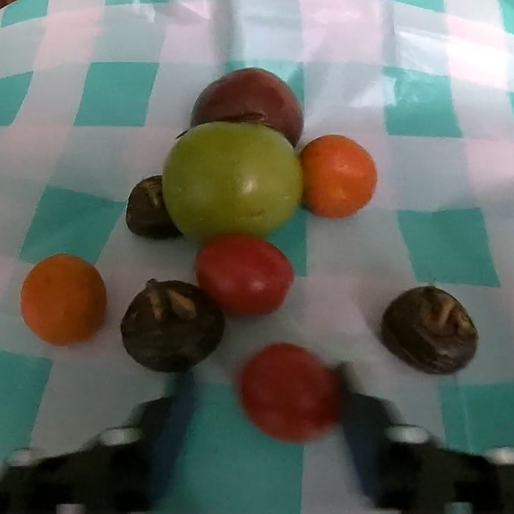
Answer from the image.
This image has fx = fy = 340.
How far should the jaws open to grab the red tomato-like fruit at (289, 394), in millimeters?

34 mm

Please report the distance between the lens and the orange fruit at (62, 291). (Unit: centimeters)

11.9 cm

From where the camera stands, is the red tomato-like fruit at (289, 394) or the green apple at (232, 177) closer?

The red tomato-like fruit

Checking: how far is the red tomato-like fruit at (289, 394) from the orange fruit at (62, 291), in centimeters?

9.8 cm

